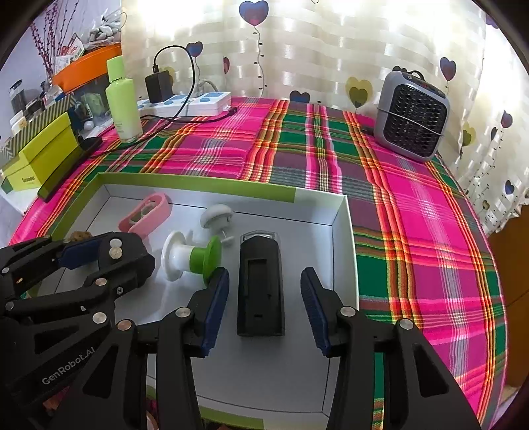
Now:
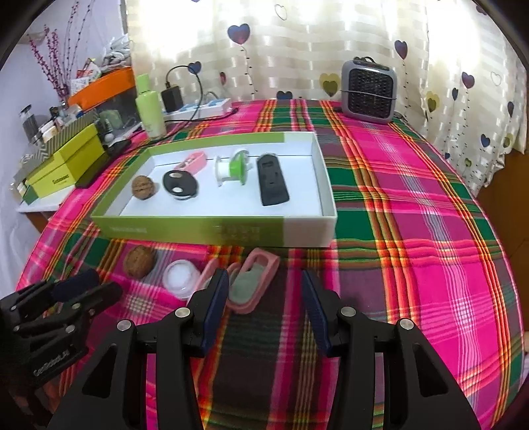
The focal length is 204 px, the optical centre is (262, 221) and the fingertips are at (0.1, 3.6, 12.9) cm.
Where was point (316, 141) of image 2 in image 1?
[345, 205]
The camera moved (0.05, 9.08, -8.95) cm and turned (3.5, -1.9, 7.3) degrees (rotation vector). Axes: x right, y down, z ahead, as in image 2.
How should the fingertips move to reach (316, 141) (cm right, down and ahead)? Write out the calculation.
Match in image 1: (345, 205)
Lens distortion: too large to triangulate
Depth ≈ 21.3 cm
Right of the camera ≈ 6.0 cm
Down from the camera ≈ -9.2 cm
Offset = (right, down, depth) - fingertips = (6.0, -9.2, 21.3) - (0.1, 3.6, 12.9) = (5.9, -12.8, 8.4) cm
Between the fingers? no
